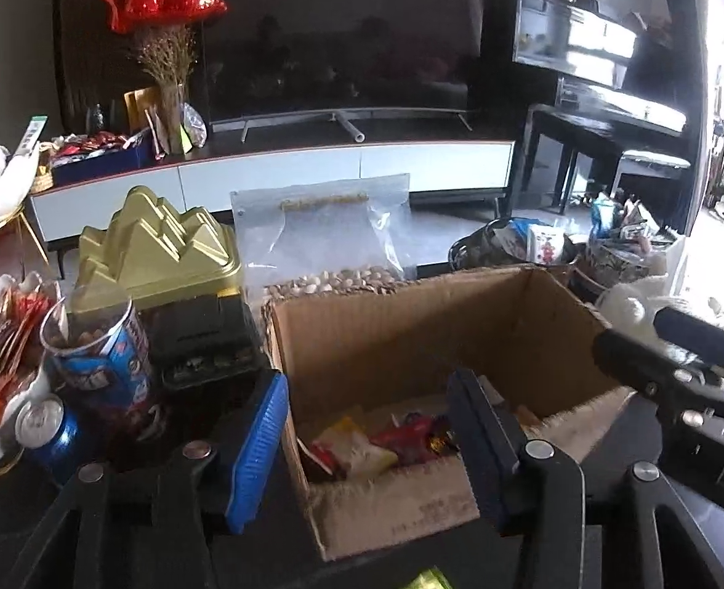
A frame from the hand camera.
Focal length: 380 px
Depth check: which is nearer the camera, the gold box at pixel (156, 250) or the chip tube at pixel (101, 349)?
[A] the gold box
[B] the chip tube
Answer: [B] the chip tube
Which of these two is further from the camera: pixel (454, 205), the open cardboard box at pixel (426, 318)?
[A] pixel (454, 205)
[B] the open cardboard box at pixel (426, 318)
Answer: [A] pixel (454, 205)
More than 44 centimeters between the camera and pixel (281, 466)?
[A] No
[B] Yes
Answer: [A] No
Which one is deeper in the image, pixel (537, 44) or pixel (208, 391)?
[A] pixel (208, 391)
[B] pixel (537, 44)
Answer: [B] pixel (537, 44)
